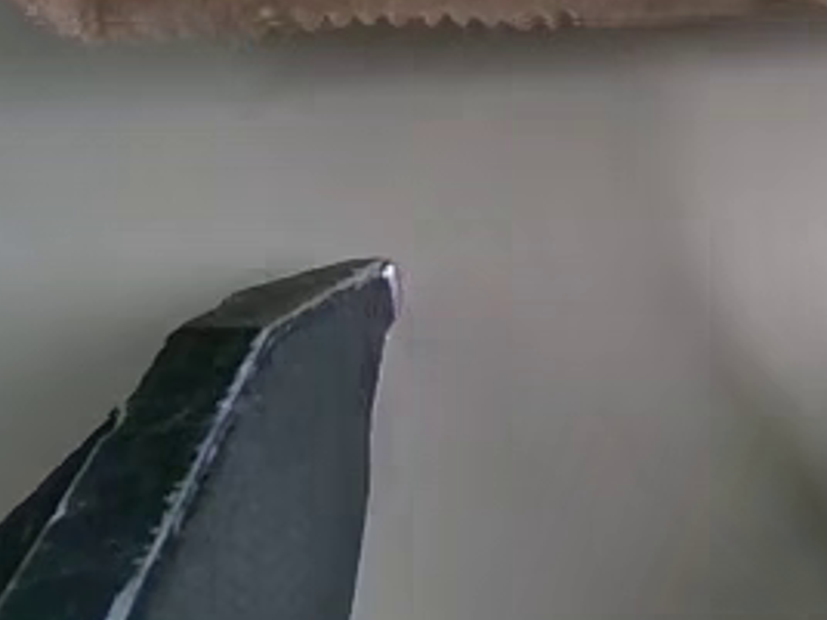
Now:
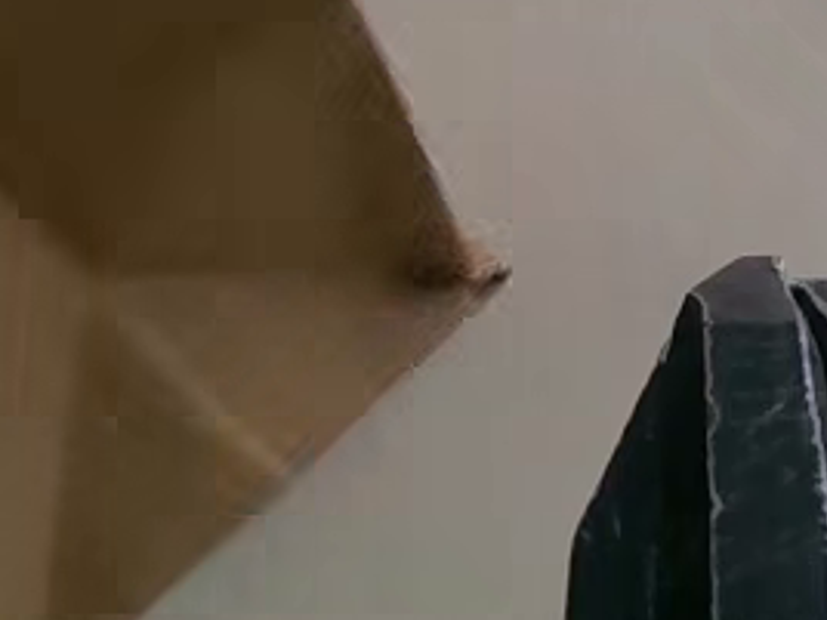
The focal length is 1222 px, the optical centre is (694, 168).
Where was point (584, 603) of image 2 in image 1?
on the gripper
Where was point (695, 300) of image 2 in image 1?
on the gripper
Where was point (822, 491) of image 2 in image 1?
on the gripper
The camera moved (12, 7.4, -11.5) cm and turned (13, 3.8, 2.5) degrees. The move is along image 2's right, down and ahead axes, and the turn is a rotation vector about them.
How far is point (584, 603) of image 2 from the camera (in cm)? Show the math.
In image 1: it moves with the camera, so can't triangulate
Depth by eye ≈ 6.3 cm
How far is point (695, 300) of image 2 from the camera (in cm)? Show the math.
In image 1: it moves with the camera, so can't triangulate
Depth by eye ≈ 8.1 cm
